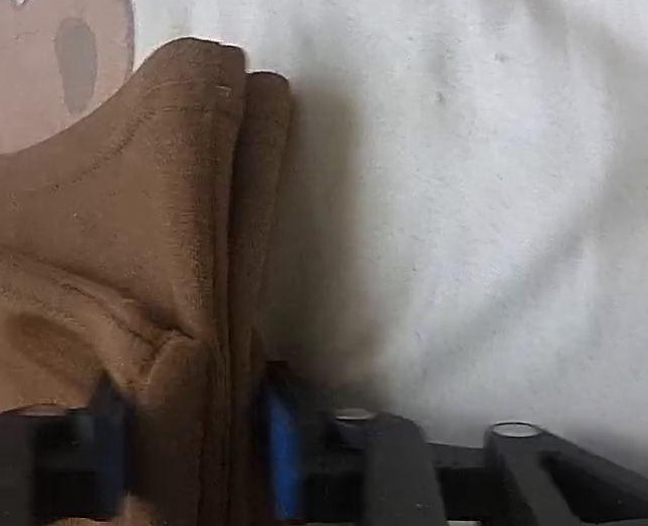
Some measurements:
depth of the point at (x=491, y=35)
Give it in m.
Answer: Approximately 0.141 metres.
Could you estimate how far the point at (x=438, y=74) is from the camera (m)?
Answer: Approximately 0.148 metres.
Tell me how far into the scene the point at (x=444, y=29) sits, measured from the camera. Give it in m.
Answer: Approximately 0.148 metres.
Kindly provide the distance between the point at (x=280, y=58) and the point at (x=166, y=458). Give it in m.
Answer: Approximately 0.102 metres.
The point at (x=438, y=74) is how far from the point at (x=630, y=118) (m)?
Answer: Approximately 0.042 metres.
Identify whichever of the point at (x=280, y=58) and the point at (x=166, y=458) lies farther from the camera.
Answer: The point at (x=280, y=58).
